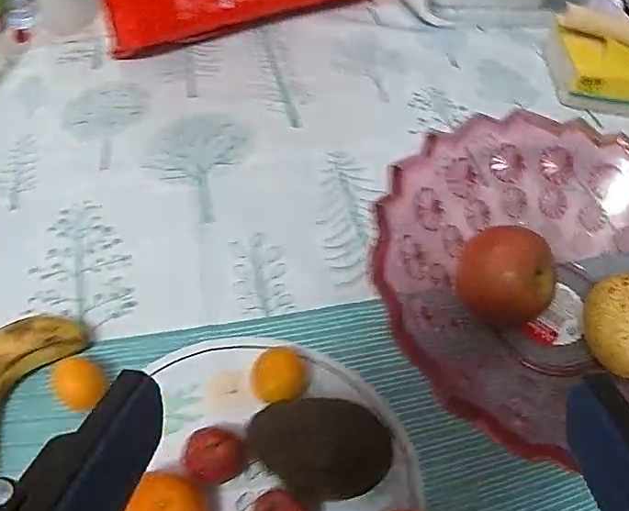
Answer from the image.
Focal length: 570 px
* **est. distance the tabletop at (12,175) to point (354,373) (cm):** 34
* **lens-to-tabletop at (12,175) distance (cm):** 44
* **3D dist point (445,57) to point (287,305) (cm):** 34
* **point (464,173) depth (from camera) (cm):** 39
* **distance camera to point (445,57) (cm):** 56
* **point (522,138) range from camera (cm):** 40
* **point (287,305) or point (143,130) in front:** point (287,305)
* **camera range to point (354,373) (cm):** 35
